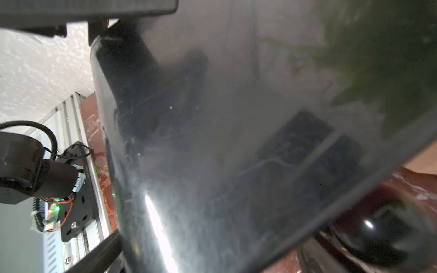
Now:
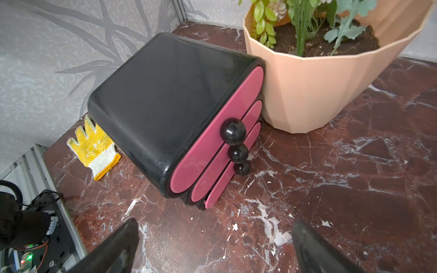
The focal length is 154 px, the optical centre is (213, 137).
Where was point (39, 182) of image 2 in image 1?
[73, 132]
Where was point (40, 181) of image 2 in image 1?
[74, 131]
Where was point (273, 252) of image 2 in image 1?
out of view
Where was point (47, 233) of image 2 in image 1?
[73, 190]
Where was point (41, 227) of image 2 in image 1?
[66, 183]
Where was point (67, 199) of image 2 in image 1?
[97, 155]
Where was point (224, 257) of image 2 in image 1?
out of view
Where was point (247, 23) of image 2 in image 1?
out of view
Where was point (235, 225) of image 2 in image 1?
hidden
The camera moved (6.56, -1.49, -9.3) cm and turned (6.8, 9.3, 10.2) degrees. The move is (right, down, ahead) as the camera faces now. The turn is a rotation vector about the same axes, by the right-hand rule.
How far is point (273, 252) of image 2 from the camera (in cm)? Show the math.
Same point in image 1: out of view, so can't triangulate
Depth by eye ~ 23.8 cm
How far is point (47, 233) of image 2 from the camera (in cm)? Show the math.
Same point in image 1: (73, 190)
Lens distortion: small, but non-square pixels can throw off triangulation
Depth by eye ~ 33.1 cm
